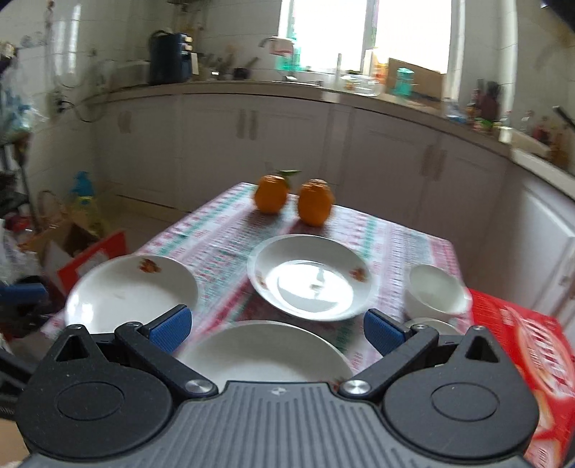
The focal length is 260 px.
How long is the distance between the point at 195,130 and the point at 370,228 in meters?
1.065

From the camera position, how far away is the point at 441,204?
1.022 meters

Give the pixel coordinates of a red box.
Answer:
(518, 346)

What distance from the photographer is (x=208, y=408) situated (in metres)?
0.047

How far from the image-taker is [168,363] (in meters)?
0.065

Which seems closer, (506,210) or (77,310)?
(77,310)

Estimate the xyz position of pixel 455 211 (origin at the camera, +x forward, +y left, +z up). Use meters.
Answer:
(1.010, -0.796, 0.162)

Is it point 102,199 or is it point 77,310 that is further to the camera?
point 102,199

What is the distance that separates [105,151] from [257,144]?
3.810 feet

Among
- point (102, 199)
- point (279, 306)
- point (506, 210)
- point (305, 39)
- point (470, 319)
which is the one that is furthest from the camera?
point (102, 199)

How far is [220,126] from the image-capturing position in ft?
3.879

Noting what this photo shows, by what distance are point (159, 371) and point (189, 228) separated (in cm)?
46.2

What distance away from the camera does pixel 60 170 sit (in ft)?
4.119

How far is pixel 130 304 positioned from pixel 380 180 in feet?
3.486

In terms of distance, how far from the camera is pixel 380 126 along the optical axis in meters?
0.960

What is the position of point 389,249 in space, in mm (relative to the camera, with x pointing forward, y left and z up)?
(506, -222, -4)

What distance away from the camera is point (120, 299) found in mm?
317

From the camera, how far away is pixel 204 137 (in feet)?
4.059
